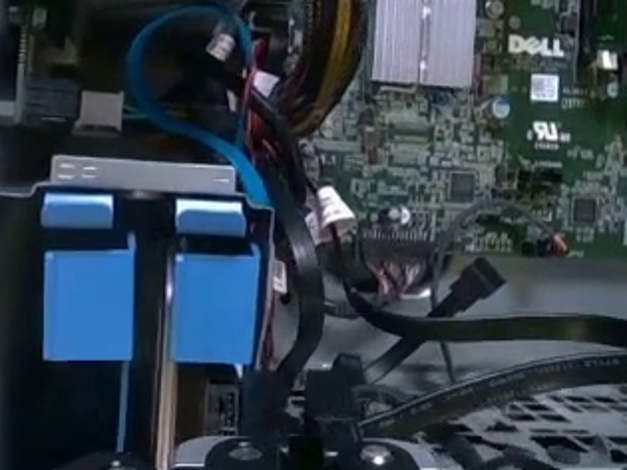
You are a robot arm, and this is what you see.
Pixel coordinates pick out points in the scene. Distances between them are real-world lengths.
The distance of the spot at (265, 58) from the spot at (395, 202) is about 8.5 centimeters.
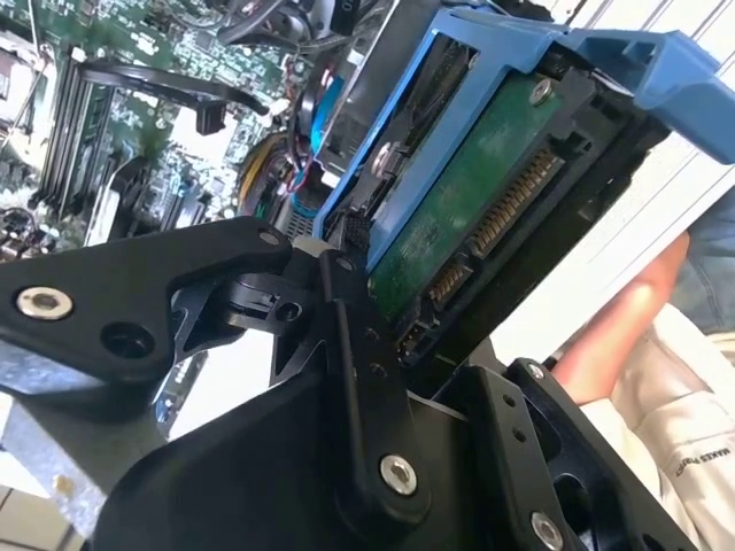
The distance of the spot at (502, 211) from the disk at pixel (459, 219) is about 1.2 centimeters.
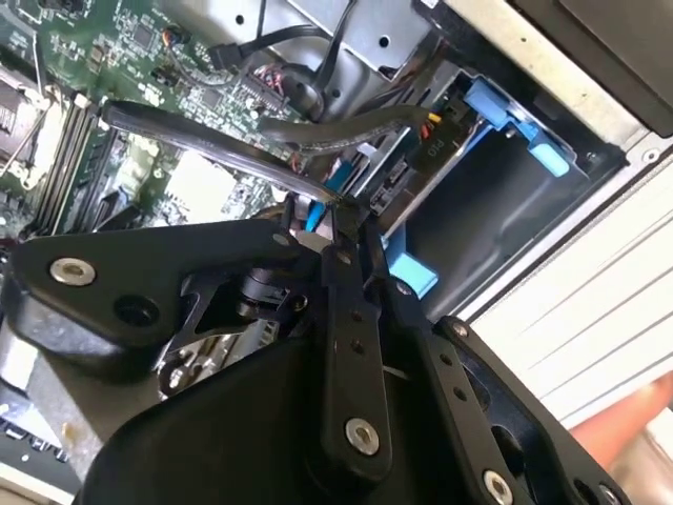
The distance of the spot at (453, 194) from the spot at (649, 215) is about 17.3 centimeters.
